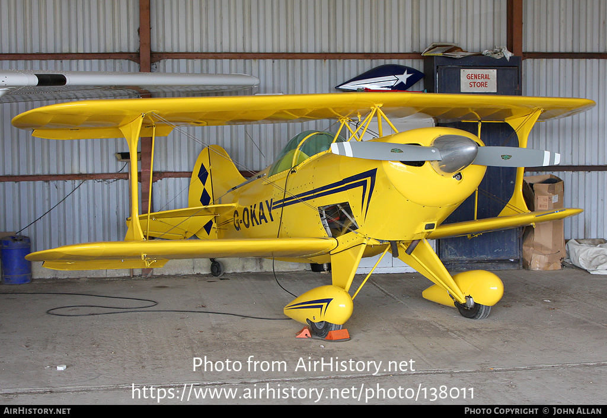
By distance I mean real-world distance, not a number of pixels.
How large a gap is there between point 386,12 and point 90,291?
6.26 meters

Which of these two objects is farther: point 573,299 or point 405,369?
point 573,299

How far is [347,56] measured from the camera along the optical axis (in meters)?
8.16

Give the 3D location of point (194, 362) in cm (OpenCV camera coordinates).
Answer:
(-84, 119, 387)

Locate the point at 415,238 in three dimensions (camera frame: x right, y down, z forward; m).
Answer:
(1.01, 0.27, 4.49)

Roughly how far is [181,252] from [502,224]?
3380 mm

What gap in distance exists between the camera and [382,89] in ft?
25.5

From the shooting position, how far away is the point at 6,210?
761 centimetres

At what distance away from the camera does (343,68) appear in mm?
8188

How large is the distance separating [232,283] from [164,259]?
2.24 meters

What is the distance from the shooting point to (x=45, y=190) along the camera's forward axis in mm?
7684

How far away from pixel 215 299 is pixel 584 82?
718 cm

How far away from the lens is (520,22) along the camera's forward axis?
8289 millimetres

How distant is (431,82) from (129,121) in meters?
5.04

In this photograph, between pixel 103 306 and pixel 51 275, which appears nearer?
pixel 103 306

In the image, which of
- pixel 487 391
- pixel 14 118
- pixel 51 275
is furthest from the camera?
pixel 51 275

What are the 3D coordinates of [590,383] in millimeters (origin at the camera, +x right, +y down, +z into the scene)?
(1957, 1190, 3406)

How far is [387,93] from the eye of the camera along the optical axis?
4.65 meters

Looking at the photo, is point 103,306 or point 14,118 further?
point 103,306

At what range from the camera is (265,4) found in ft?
26.3

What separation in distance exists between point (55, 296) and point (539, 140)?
7814mm

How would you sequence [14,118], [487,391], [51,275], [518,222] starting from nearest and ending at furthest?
[487,391] < [14,118] < [518,222] < [51,275]

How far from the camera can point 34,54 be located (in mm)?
7590
